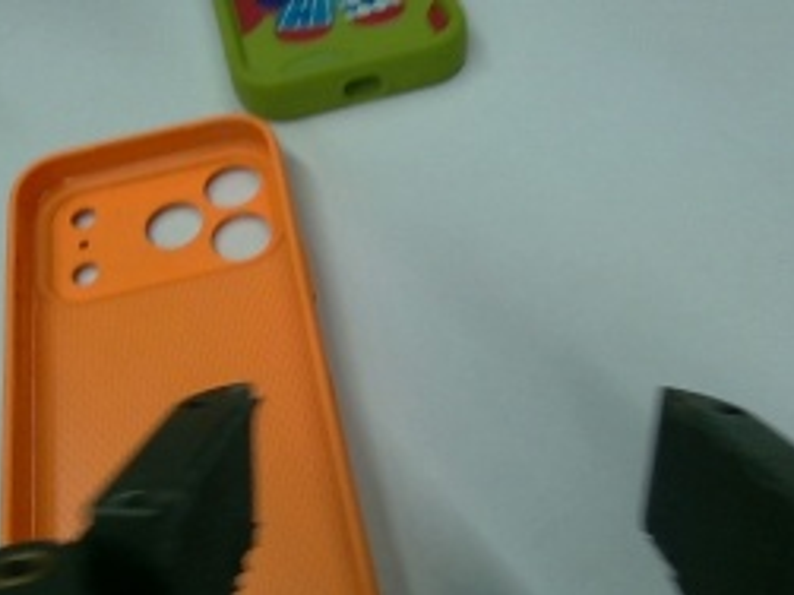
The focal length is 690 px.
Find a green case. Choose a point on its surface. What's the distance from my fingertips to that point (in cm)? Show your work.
Where the fingertips would meet: pixel (440, 419), depth ~ 11.2 cm
Green case: pixel (324, 55), depth ~ 20.8 cm
Ahead = object depth - fingertip depth = 20.8 - 11.2 = 9.6 cm
Right of the fingertips ~ -2.8 cm
Down from the fingertips ~ -10.5 cm
Distance = sqrt(ahead**2 + right**2 + down**2) = sqrt(9.6**2 + (-2.8)**2 + (-10.5)**2) = 14.5 cm
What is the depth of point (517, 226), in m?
0.18
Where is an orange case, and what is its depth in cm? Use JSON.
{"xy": [188, 321], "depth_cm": 17.7}
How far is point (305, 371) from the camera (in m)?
0.17
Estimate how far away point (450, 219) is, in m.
0.19
